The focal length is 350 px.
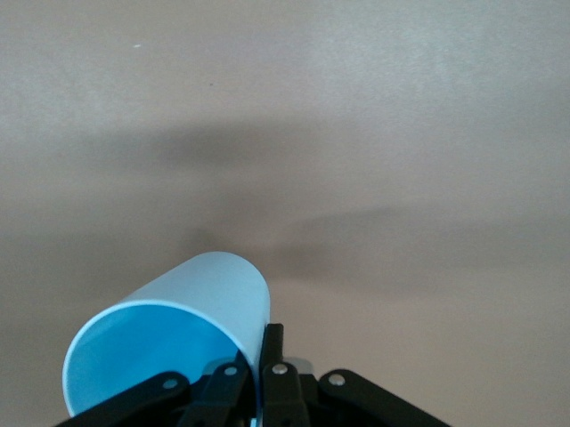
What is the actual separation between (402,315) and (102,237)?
25.3cm

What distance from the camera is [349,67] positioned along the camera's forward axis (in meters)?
0.226

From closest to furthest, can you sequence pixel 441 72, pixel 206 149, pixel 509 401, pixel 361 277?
pixel 441 72, pixel 206 149, pixel 361 277, pixel 509 401

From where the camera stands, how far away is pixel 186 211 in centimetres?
26.7

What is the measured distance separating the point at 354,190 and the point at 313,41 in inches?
4.12

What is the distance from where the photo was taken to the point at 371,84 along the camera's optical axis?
22.8 cm

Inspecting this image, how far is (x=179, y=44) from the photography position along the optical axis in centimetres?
22.9

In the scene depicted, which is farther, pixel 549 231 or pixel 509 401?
pixel 509 401

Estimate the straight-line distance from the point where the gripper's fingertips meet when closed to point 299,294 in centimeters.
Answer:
12.1

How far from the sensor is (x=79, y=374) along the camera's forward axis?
0.439 feet

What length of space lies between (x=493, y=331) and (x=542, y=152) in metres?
0.146

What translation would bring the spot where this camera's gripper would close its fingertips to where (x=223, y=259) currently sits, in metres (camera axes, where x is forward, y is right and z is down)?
(0.034, -0.026, -0.034)

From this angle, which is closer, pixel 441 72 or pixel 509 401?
pixel 441 72

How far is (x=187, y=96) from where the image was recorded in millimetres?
239

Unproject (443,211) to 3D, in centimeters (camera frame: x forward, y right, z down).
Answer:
(25.2, 11.4, -0.3)

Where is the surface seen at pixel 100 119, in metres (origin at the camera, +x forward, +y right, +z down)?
(0.249, -0.136, -0.070)

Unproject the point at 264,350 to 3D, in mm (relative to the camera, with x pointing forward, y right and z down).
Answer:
(135, -9, 53)

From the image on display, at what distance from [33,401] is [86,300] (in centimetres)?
14.5

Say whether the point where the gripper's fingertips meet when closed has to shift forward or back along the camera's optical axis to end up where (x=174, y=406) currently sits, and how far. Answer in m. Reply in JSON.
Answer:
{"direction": "back", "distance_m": 0.060}

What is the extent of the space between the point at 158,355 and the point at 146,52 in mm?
194

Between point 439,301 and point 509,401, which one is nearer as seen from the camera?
point 439,301

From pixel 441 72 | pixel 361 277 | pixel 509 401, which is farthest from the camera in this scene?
pixel 509 401

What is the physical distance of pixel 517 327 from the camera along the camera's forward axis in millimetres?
278

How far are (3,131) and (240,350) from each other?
0.261 metres

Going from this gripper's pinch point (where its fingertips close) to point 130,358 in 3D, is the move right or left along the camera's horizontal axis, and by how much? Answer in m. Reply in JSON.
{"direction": "left", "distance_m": 0.064}

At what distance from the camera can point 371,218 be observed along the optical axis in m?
0.258

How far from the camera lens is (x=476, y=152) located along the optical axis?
0.237 m
